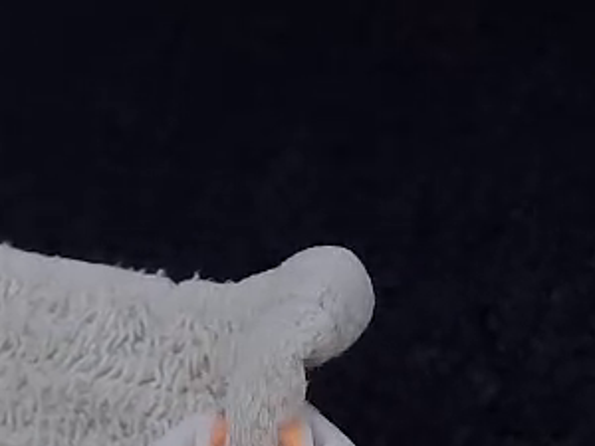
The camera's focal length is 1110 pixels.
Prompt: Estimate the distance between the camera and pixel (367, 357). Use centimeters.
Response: 21.8 centimeters.

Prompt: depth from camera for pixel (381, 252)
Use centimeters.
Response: 23.1 centimeters.

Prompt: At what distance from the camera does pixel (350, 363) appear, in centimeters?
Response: 21.8 centimeters.

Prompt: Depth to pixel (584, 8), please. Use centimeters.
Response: 25.9 centimeters.

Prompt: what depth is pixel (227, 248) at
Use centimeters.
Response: 24.1 centimeters.

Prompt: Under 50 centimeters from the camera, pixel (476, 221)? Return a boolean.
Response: True

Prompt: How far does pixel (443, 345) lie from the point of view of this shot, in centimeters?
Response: 21.6 centimeters.

